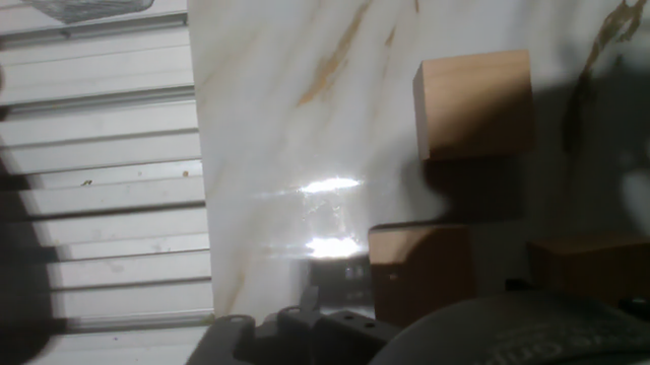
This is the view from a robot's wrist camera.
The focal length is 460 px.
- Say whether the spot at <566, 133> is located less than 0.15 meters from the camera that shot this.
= no
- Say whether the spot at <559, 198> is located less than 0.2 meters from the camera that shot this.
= no
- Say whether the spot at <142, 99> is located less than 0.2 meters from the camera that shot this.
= no
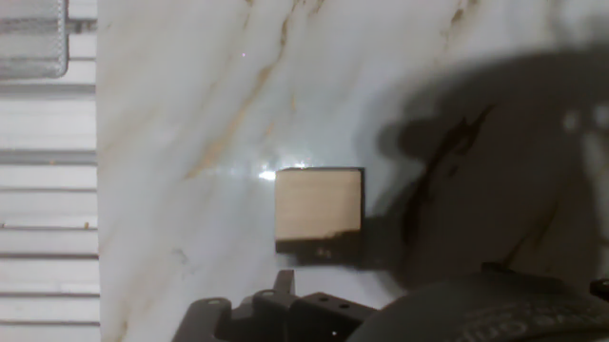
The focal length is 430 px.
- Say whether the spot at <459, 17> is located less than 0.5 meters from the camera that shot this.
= yes
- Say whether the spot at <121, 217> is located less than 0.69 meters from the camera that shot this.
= yes
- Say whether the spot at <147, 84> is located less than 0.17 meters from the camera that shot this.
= no
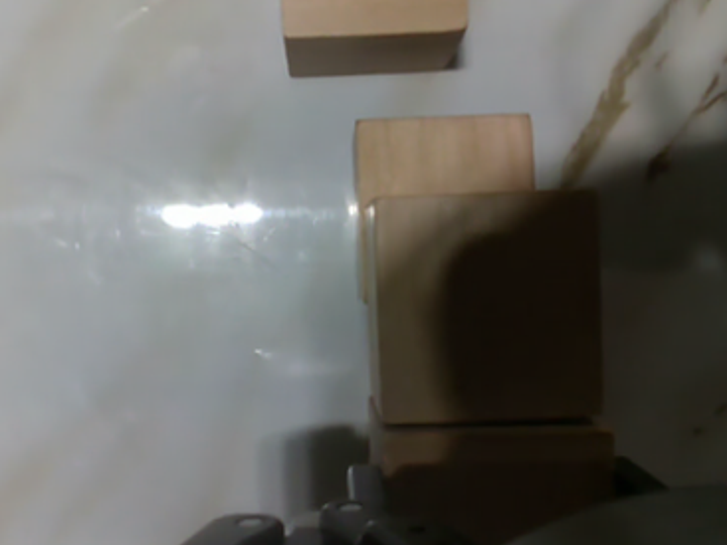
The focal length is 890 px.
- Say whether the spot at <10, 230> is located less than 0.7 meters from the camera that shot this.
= yes
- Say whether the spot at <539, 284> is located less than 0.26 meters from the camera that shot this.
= yes
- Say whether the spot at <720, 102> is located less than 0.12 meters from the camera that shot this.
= no
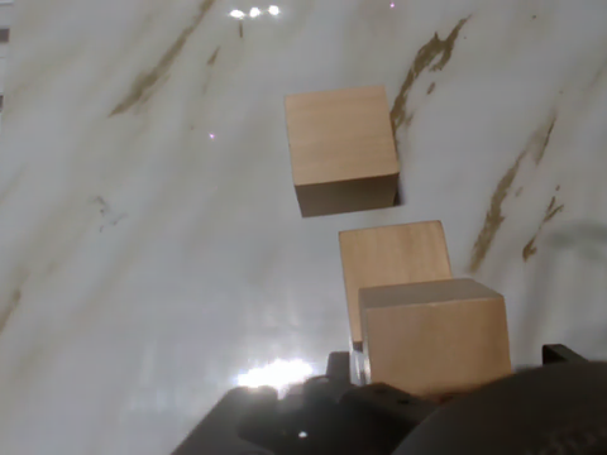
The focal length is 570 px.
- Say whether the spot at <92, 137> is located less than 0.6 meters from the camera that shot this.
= yes
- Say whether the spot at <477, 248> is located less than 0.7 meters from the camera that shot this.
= yes
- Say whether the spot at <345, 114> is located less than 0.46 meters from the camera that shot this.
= yes
